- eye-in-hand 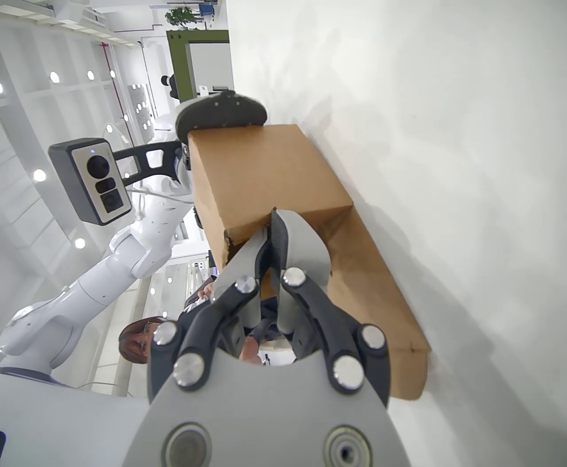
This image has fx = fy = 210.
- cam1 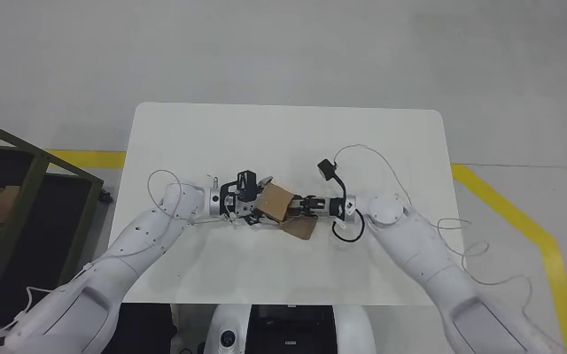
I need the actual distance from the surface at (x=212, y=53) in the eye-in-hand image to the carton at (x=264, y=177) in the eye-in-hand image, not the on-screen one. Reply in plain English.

Looks like 84.1 centimeters.

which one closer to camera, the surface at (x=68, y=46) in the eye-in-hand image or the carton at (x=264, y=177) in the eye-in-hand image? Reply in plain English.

Going with the carton at (x=264, y=177) in the eye-in-hand image.

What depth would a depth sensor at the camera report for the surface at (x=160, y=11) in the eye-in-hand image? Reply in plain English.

Roughly 436.2 centimeters.

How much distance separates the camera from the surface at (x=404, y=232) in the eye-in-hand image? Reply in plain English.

The camera is 9.2 centimeters from the surface at (x=404, y=232) in the eye-in-hand image.

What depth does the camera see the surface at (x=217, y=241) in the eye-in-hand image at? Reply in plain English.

Roughly 12.8 centimeters.

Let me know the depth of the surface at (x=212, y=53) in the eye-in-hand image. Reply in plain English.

About 71.0 centimeters.

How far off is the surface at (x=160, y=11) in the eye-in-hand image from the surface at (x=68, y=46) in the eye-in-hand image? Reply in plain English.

The distance is about 223.8 centimeters.

